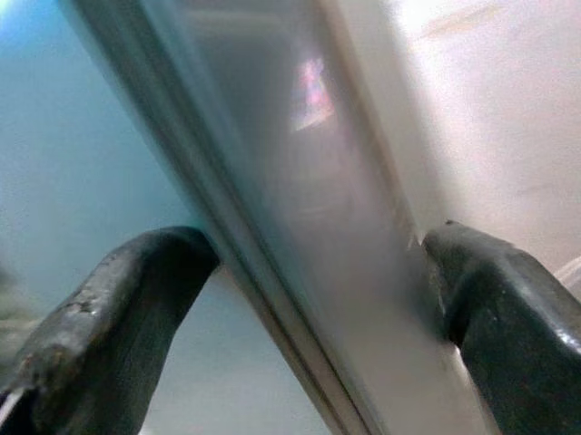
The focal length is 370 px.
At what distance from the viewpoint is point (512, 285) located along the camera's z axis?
66mm
